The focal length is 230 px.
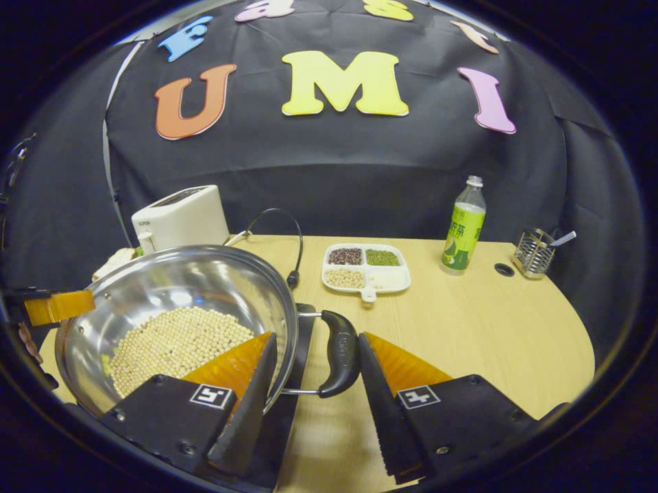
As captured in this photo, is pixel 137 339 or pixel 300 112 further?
pixel 300 112

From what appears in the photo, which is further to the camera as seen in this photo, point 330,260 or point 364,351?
point 330,260

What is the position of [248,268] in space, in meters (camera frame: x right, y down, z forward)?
(-0.084, 0.026, 0.221)

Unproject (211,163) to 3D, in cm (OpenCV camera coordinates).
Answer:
(-34.9, -28.7, 55.7)

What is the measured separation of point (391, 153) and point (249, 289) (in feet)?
1.835

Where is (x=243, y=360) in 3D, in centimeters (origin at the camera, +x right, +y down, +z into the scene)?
(-4.6, 7.1, 9.9)

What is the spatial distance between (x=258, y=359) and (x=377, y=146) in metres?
0.628

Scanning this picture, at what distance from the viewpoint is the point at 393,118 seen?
518 mm

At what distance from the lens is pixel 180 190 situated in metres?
0.573

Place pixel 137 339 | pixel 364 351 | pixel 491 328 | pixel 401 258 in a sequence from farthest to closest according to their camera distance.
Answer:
pixel 401 258 > pixel 491 328 > pixel 137 339 > pixel 364 351

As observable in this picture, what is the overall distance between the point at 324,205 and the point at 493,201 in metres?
0.577

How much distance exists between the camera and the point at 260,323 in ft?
0.699

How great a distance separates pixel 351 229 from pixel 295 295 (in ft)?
1.211

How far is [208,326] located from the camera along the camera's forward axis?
0.701ft

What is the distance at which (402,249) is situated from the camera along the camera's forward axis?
50.0 centimetres

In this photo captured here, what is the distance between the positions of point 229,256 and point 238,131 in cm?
51.2

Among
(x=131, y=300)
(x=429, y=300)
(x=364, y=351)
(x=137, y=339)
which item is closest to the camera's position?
(x=364, y=351)

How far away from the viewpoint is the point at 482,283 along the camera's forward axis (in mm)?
366

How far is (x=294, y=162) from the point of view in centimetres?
58.6

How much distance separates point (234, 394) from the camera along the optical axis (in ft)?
0.216

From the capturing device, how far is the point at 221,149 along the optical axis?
0.542m

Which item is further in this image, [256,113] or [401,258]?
[256,113]

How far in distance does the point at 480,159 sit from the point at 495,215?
0.226 metres
